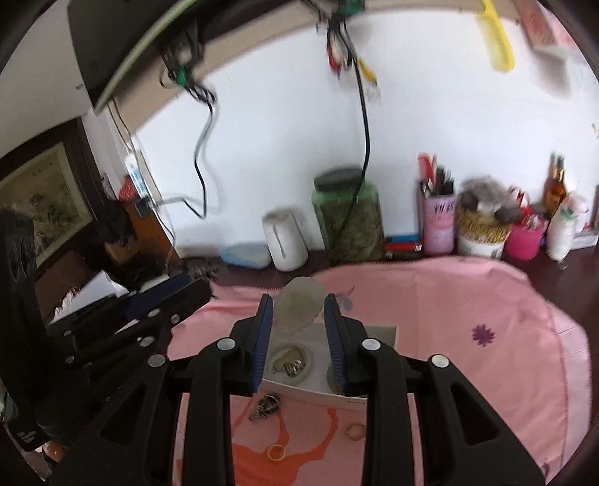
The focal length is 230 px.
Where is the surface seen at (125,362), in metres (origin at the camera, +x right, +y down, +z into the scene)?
(-0.074, 0.050, 0.068)

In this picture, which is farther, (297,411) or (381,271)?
(381,271)

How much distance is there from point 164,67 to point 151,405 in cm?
58.7

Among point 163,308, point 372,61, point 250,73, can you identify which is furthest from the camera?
point 250,73

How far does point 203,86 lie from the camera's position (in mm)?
358

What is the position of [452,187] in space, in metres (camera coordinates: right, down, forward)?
(0.240, -0.089, 0.292)

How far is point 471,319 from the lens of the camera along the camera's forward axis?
0.23 meters

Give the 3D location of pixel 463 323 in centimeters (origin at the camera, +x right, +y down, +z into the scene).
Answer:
(22.1, 10.6, 23.5)

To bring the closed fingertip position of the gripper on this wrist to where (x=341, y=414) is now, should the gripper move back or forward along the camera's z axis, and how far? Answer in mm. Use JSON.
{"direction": "forward", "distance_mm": 73}

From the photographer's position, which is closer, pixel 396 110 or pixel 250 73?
pixel 396 110

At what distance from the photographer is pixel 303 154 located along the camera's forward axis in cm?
40.1

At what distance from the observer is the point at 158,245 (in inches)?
79.65

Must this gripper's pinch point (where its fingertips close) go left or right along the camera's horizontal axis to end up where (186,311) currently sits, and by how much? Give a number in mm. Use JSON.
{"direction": "left", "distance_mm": 68}

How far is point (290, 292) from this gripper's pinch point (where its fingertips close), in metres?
0.01

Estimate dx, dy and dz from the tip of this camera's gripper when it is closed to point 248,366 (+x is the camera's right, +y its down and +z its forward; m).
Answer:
(-0.017, 0.004, -0.061)

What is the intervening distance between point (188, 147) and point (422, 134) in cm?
48.8

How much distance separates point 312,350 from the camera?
290 mm

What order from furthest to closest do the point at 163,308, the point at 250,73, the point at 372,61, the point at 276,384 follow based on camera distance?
the point at 250,73, the point at 372,61, the point at 276,384, the point at 163,308

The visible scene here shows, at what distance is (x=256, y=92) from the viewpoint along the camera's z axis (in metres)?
0.35

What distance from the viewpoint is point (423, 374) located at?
0.202 ft

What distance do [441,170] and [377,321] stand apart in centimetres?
26.6

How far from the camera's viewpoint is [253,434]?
20.1cm

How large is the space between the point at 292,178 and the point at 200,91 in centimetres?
26.8

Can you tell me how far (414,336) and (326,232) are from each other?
22.5 centimetres

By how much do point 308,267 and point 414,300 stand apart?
22.8 centimetres

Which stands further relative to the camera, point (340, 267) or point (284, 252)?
point (284, 252)

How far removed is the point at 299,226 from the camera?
1.628 feet
